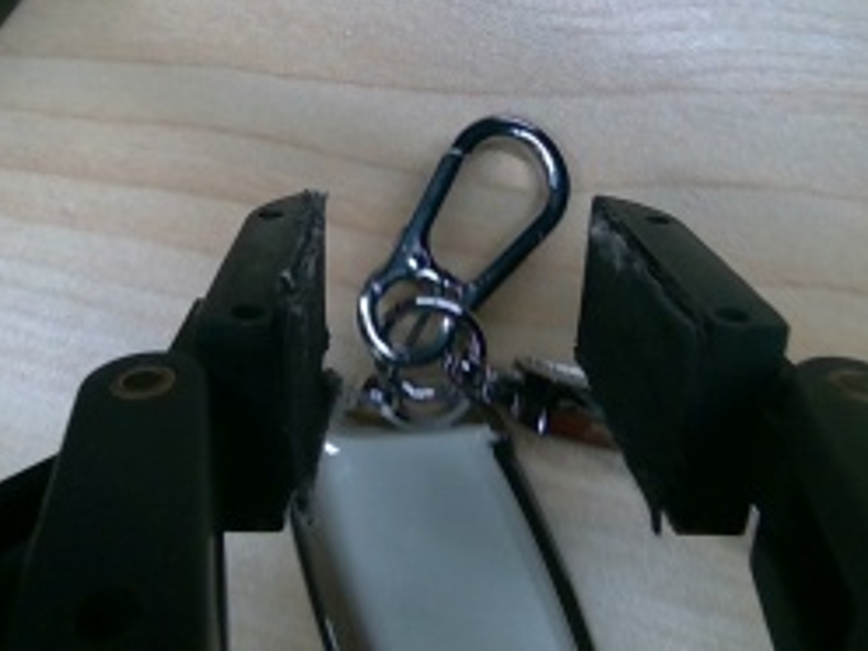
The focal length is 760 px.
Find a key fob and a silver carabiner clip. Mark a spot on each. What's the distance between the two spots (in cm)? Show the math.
Key fob: pixel (435, 572), depth: about 11.8 cm
Silver carabiner clip: pixel (414, 271), depth: about 12.7 cm
Offset across the image: about 4.6 cm
Depth offset = 12.7 - 11.8 = 0.9 cm
Distance = sqrt(offset across the image^2 + depth offset^2) = sqrt(4.6^2 + 0.9^2) = 4.7 cm
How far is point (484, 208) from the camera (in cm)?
13.0
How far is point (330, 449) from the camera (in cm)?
11.6
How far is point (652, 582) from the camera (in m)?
0.132
